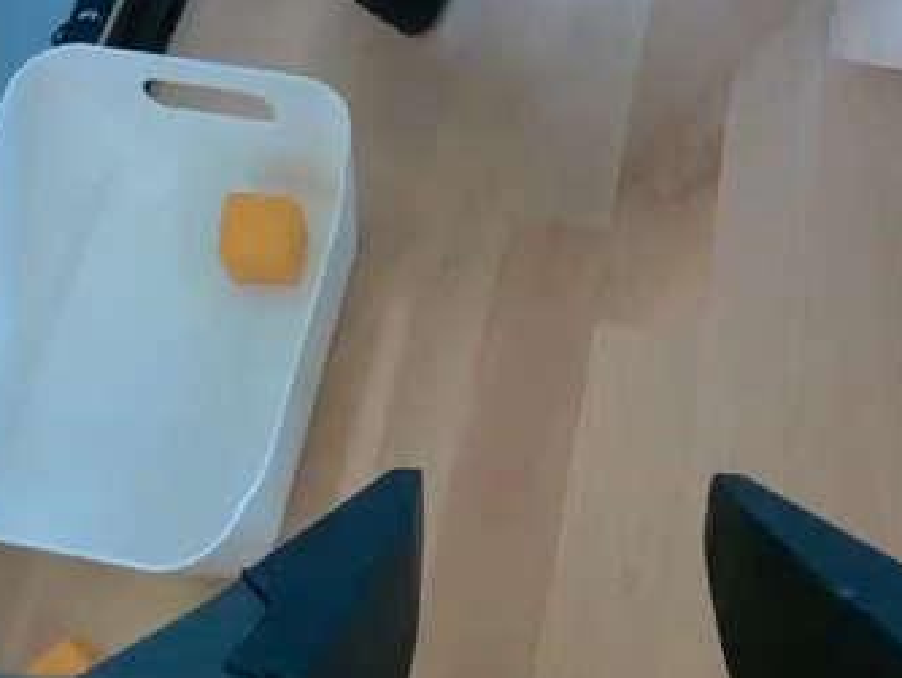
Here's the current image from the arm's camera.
Which direction and how far sideways to align the fingertips with the white bin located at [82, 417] in millimetres? Roughly is fine. Don't use digits. one hundred ninety-one millimetres left
what's the side-to-side gap from the fingers to the block located at [260, 217]
(Unit: millimetres) Roughly is fine. Don't use digits. one hundred thirteen millimetres left
Robot, how far forward along the approach axis is the block located at [260, 217] from your fingertips in millimetres? Roughly is fine. Don't use digits. two hundred ninety-one millimetres
Distance from the jaw tips to the white bin along the approach axis in millimetres? Roughly is fine. Don't use digits. two hundred fifty-eight millimetres
